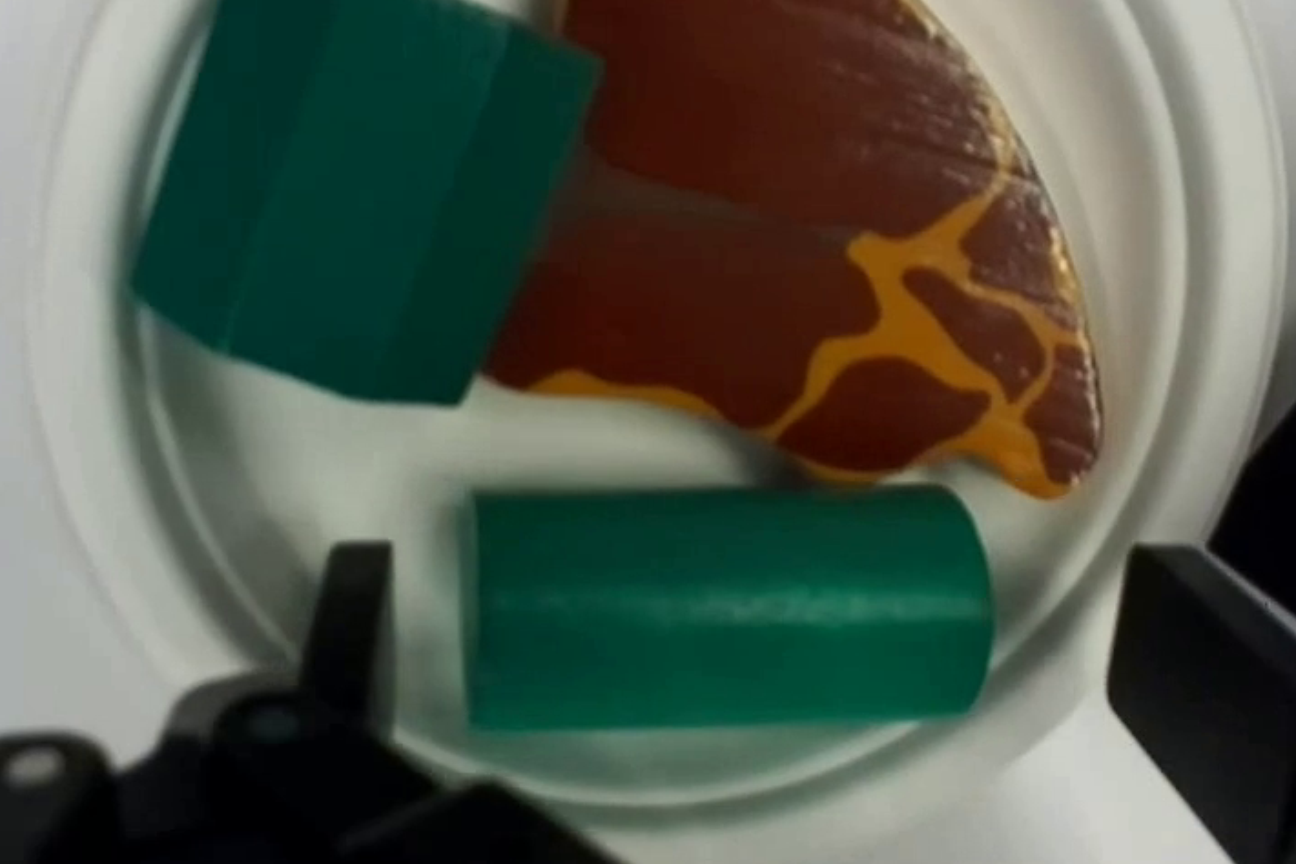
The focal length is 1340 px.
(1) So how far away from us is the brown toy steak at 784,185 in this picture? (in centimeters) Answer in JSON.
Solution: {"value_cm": 16.3}
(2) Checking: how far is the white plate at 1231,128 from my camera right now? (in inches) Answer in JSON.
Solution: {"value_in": 6.7}
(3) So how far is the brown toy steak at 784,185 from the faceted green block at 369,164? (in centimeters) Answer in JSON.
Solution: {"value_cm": 5.5}
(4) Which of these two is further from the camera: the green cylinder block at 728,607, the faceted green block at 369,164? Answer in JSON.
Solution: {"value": "green cylinder block"}
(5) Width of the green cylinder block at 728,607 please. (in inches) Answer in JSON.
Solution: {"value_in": 1.2}
